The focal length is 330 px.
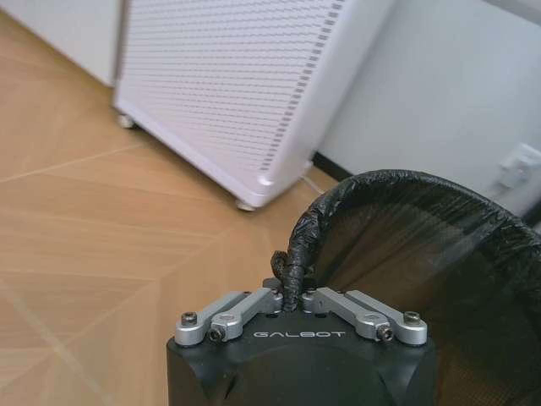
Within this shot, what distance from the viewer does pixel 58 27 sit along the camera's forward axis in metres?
0.969

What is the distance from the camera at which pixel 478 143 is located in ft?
3.283

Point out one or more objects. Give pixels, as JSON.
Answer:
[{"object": "mesh wall", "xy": [440, 261]}]

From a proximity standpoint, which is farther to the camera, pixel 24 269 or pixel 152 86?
pixel 152 86

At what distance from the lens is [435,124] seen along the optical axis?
103.8cm

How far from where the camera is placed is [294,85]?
0.687 m

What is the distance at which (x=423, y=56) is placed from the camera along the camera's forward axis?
3.230 feet

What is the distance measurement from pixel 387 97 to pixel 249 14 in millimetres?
591

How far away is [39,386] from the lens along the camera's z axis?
46.6 centimetres

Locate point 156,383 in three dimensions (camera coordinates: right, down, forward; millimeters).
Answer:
(-181, 277, 523)

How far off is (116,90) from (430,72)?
0.909 meters

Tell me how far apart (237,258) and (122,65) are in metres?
0.588

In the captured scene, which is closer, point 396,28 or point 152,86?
point 152,86

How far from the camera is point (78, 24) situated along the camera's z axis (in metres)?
0.927

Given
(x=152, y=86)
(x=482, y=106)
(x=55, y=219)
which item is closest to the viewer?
(x=55, y=219)

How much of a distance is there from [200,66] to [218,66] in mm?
50

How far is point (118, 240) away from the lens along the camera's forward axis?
0.696 metres

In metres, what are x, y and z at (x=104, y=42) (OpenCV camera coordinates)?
(-0.453, -0.448, 0.897)
